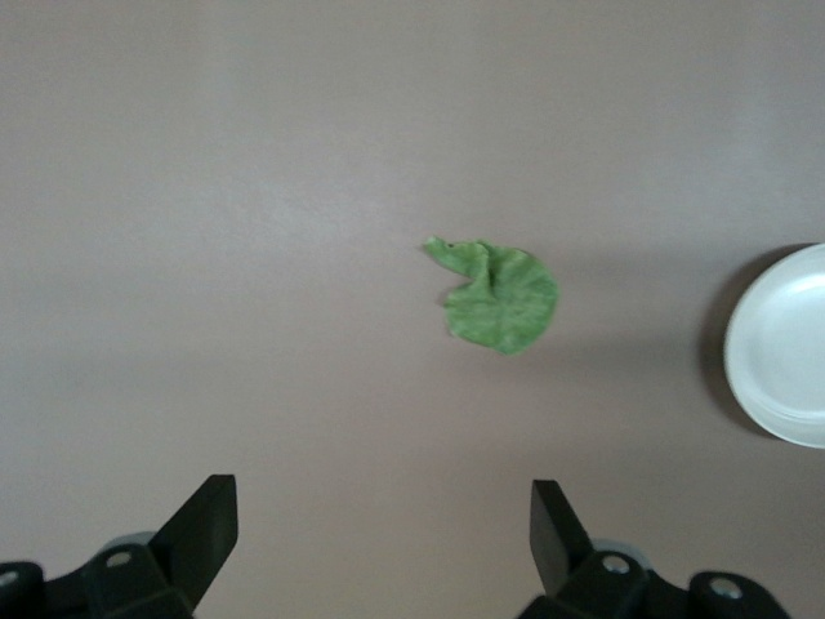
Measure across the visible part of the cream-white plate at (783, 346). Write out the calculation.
Actual size ≈ 16.6 cm
Edge pixels: (774, 265), (774, 435)
Size in pixels = 435 - 265 = 170 px
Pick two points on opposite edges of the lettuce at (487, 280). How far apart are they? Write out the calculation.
Actual size ≈ 9.9 cm
Edge pixels: (467, 339), (500, 247)
Size in pixels = sqrt((500 - 467)^2 + (339 - 247)^2) = 98 px
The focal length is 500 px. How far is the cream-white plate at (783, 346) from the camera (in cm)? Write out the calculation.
Depth = focal length * actual size / size in pixels = 500 * 16.6 / 170 = 48.8 cm
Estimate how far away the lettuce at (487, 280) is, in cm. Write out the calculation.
Depth = focal length * actual size / size in pixels = 500 * 9.9 / 98 = 50.5 cm
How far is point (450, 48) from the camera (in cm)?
47.6
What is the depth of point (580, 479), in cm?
52.6
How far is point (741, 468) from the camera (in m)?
0.511
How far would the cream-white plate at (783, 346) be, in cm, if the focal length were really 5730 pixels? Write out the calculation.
Depth = focal length * actual size / size in pixels = 5730 * 16.6 / 170 = 559.5 cm
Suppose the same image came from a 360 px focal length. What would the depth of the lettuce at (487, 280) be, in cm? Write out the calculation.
Depth = focal length * actual size / size in pixels = 360 * 9.9 / 98 = 36.4 cm
